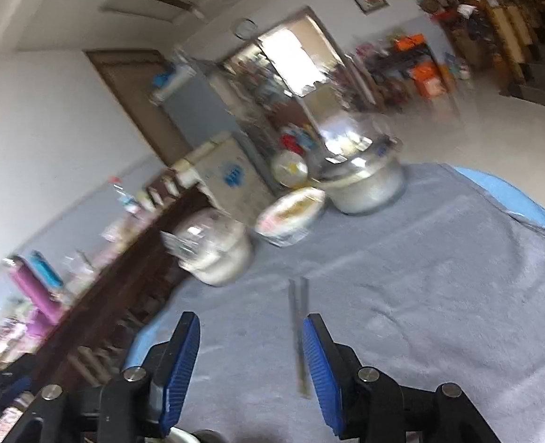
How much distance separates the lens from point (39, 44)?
157.3 centimetres

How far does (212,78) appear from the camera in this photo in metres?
2.964

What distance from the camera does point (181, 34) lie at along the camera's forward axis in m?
3.717

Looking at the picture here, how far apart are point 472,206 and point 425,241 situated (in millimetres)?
112

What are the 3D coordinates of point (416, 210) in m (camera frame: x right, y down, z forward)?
(0.268, -0.023, 0.490)

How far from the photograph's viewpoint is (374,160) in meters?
0.526

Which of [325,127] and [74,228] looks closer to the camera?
[74,228]

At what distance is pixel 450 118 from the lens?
7.697 feet

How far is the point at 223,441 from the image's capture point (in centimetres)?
18.7

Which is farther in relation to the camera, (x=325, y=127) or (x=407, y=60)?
(x=325, y=127)

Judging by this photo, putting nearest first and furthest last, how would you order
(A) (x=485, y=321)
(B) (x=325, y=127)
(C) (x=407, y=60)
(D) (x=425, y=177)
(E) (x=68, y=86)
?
(A) (x=485, y=321) → (D) (x=425, y=177) → (E) (x=68, y=86) → (C) (x=407, y=60) → (B) (x=325, y=127)

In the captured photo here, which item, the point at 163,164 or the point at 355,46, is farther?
the point at 355,46

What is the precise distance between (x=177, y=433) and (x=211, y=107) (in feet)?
10.193

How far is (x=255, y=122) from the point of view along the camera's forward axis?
358.6cm

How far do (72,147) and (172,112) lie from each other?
1456 millimetres

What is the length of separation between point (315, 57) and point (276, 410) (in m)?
4.941

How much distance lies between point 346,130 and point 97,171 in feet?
10.993

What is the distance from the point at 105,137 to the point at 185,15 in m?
2.586

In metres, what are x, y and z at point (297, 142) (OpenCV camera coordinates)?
(0.393, -1.208, 4.297)

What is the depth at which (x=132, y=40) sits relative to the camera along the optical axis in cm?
285.5

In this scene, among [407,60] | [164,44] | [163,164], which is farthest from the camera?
[164,44]

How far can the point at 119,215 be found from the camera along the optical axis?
1933mm

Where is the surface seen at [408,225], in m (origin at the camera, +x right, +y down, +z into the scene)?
(0.239, 0.004, 0.471)
